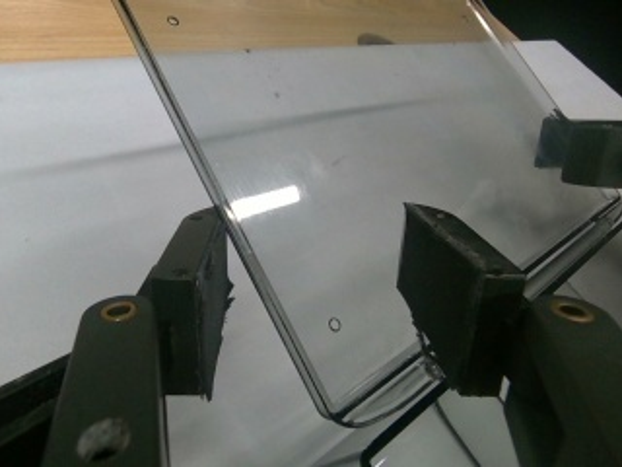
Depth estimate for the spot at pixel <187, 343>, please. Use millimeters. 73 millimetres
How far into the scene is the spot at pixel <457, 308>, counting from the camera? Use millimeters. 84 millimetres
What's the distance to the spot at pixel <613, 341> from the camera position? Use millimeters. 67 millimetres
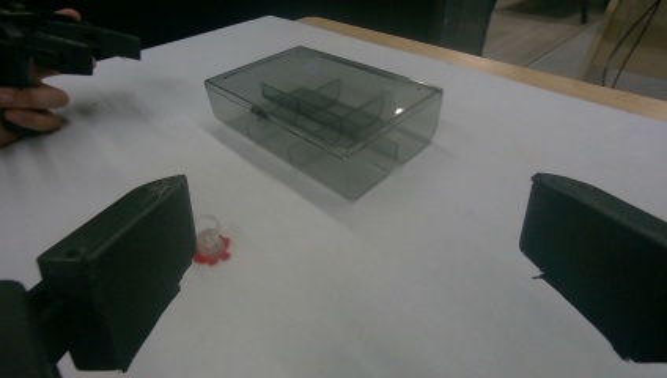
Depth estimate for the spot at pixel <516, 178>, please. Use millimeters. 269 millimetres
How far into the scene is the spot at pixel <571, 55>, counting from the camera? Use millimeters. 2113 millimetres
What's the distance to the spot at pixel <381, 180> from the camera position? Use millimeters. 275 millimetres
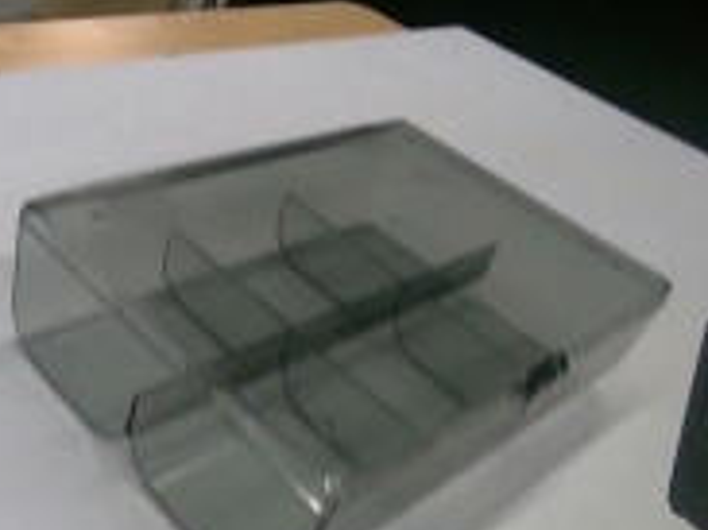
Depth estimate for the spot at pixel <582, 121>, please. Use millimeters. 583 millimetres
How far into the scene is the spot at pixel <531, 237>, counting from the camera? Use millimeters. 334 millimetres
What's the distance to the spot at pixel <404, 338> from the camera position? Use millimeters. 315 millimetres
